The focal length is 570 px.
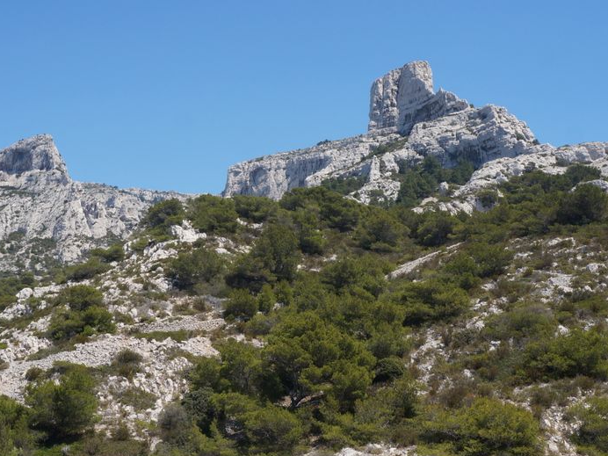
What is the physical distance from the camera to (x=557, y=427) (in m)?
20.2

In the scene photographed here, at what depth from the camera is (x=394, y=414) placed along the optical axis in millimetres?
22094

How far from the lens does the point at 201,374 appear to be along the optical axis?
87.9 feet

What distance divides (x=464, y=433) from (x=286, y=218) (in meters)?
38.8

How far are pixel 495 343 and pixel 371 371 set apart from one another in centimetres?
639

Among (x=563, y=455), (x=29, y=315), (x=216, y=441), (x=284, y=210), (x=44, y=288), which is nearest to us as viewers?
(x=563, y=455)

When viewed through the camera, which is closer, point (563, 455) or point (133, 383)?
point (563, 455)

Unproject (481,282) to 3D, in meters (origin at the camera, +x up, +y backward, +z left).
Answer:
(-3.43, -35.89, -11.21)

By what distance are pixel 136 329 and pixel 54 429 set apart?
37.9 ft

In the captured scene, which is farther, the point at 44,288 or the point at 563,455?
the point at 44,288

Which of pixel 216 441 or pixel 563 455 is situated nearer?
pixel 563 455

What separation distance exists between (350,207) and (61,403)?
42196mm

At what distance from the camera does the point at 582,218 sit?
45.5 m

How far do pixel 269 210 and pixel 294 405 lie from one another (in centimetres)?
3524

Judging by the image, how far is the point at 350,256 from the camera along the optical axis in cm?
4852

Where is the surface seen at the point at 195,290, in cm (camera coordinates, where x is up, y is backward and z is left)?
(-455, -4206, 789)

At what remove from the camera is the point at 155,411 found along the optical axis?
85.2 feet

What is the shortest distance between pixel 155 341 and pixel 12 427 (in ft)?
31.3

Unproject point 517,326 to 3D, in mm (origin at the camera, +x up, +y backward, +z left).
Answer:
(-4719, -27282, -10216)

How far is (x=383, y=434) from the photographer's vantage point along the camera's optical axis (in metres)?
20.9

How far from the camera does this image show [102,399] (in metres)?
26.3

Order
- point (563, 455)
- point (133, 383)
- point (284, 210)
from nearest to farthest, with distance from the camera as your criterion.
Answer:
1. point (563, 455)
2. point (133, 383)
3. point (284, 210)

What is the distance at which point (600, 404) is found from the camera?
1981cm
